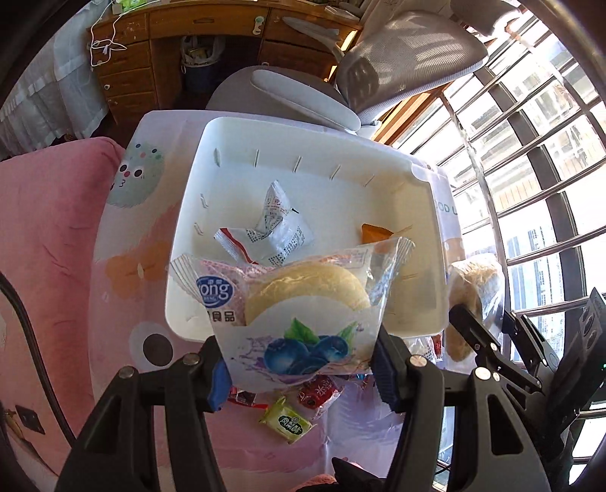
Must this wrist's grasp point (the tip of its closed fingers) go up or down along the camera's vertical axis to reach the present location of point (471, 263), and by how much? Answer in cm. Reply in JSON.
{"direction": "up", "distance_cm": 2.9}

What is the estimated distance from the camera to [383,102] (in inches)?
15.84

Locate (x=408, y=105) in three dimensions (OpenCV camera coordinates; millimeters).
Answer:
(380, -540, 640)

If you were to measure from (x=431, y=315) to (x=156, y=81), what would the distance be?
1.353m

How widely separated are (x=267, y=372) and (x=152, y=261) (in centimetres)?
24.8

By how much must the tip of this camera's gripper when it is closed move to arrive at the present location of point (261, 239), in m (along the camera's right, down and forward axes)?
(-0.041, -0.052, 0.104)

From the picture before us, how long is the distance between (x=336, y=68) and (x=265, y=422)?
3.351ft

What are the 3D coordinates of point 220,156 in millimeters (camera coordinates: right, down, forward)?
(-113, -140, 290)

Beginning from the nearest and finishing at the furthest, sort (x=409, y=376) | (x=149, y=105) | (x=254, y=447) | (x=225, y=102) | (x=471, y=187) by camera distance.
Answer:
(x=409, y=376)
(x=254, y=447)
(x=471, y=187)
(x=225, y=102)
(x=149, y=105)

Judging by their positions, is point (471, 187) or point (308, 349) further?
point (471, 187)

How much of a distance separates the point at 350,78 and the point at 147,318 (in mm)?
827

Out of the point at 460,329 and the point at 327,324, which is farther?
the point at 460,329

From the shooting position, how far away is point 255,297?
0.279 ft

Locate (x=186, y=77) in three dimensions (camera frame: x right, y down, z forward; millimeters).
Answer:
(-691, -1074, 951)

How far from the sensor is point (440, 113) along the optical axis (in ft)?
1.858

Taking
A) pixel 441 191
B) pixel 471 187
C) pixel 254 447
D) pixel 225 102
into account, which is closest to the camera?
pixel 254 447

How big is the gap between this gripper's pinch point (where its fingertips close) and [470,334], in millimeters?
130

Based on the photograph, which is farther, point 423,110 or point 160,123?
point 423,110

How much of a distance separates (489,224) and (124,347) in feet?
2.458

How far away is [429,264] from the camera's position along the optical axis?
0.947 feet

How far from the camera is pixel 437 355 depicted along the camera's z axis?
0.315 meters

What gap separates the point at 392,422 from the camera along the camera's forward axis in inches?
11.21

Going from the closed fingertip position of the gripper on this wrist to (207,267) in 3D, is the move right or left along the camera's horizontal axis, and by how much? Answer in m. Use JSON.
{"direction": "left", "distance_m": 0.036}

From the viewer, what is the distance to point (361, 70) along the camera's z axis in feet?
1.766

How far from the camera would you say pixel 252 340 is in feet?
0.275

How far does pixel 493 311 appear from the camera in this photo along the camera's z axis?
14.4 cm
